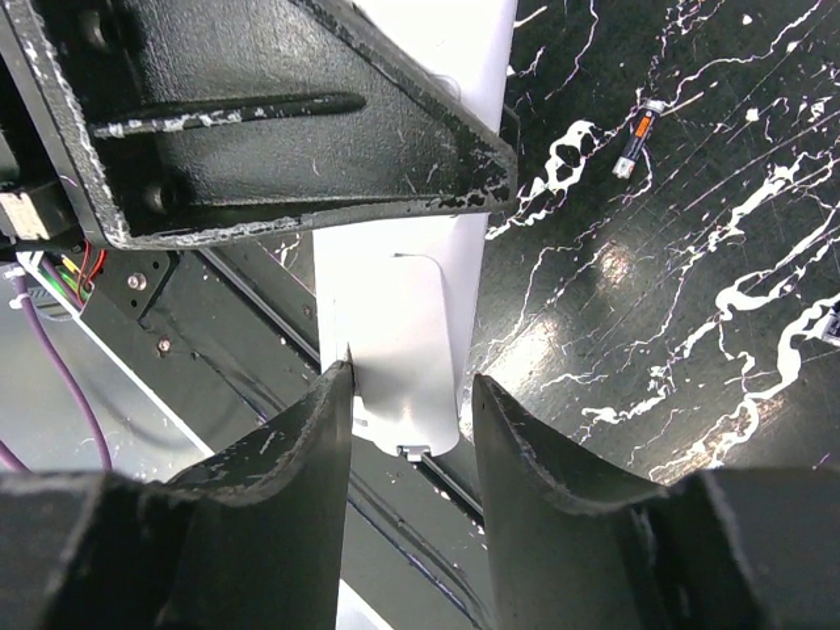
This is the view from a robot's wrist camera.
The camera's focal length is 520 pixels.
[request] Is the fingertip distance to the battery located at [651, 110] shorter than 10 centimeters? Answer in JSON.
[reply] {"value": false}
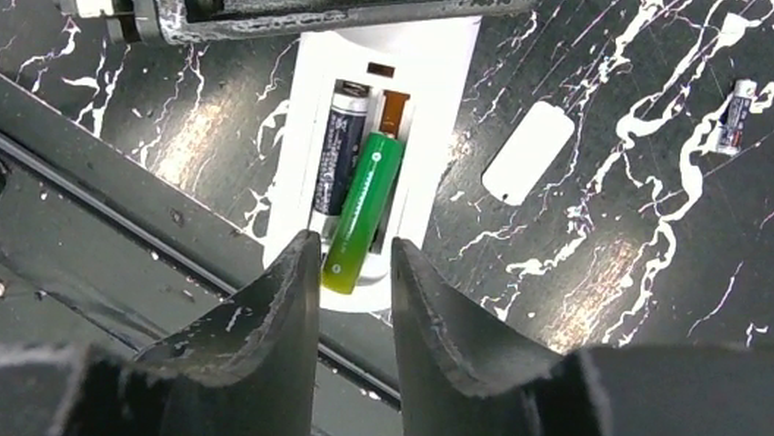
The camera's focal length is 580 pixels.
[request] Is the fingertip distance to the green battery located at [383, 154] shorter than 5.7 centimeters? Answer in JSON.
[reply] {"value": true}
